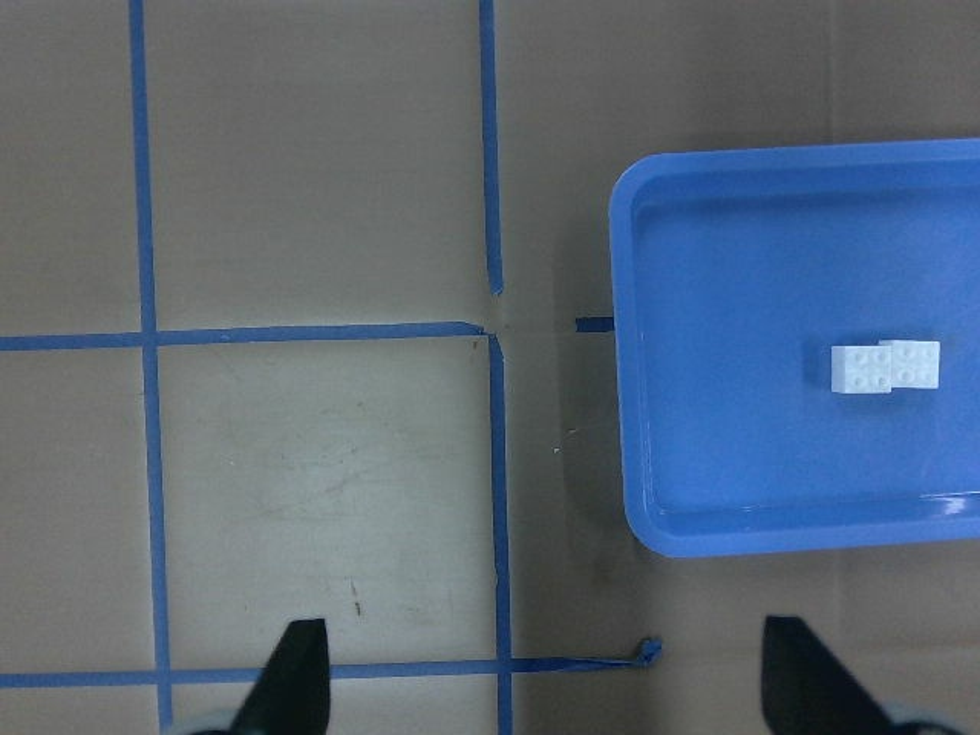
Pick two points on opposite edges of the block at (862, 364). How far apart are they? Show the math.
Real span ≈ 3.1 cm
Edges: (862, 346), (862, 392)
Apparent span = 392 − 346 = 46 px
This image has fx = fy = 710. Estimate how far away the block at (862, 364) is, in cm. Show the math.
Distance from the camera = focal length × real span ÷ apparent span = 710 × 3.1 ÷ 46 = 47.8 cm
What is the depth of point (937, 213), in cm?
49.7
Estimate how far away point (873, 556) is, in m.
0.506
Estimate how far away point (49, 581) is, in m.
0.498
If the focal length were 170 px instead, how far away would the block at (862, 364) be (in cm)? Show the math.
Distance from the camera = focal length × real span ÷ apparent span = 170 × 3.1 ÷ 46 = 11.5 cm
